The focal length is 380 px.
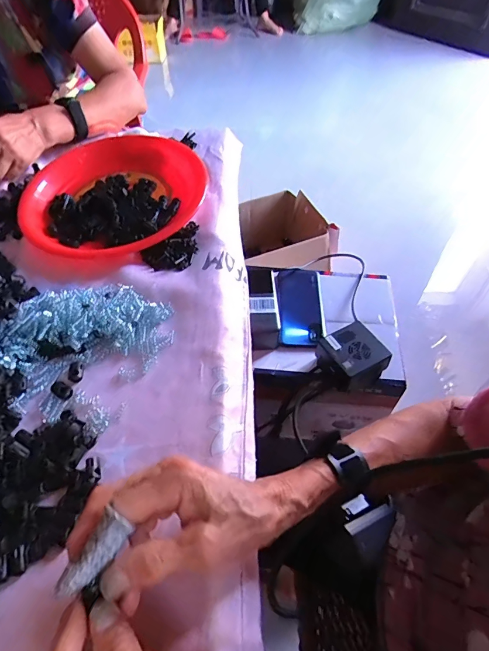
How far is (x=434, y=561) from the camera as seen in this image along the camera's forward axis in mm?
336

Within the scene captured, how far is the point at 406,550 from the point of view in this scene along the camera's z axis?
365mm

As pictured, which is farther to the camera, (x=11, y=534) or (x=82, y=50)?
(x=82, y=50)

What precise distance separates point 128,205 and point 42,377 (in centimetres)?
27.0

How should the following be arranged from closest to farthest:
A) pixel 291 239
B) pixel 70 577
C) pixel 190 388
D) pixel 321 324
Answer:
pixel 70 577, pixel 190 388, pixel 321 324, pixel 291 239

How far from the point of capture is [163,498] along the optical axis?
24.0cm

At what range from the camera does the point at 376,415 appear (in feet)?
2.052

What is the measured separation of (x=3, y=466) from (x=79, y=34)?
74.1 centimetres

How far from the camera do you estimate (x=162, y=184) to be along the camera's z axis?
57.8 cm

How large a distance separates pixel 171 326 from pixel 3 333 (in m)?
0.177

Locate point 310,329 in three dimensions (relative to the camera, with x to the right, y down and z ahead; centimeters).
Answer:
(10.2, 0.6, 59.8)

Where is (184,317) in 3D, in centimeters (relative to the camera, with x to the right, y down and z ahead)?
(-6.7, -1.0, 43.1)

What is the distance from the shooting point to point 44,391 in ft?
1.247

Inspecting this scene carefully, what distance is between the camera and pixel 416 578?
1.108 feet

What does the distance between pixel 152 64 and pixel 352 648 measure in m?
2.821

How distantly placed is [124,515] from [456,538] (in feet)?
0.932

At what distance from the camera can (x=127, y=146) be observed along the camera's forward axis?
0.610 metres

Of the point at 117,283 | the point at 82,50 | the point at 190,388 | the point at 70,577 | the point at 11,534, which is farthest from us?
the point at 82,50

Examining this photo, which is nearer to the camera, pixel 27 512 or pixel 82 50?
pixel 27 512

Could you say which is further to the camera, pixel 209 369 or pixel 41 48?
pixel 41 48

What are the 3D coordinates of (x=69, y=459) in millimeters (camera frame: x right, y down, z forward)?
(-151, 116, 331)

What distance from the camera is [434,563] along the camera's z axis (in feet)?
1.101

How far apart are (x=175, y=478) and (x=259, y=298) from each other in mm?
383
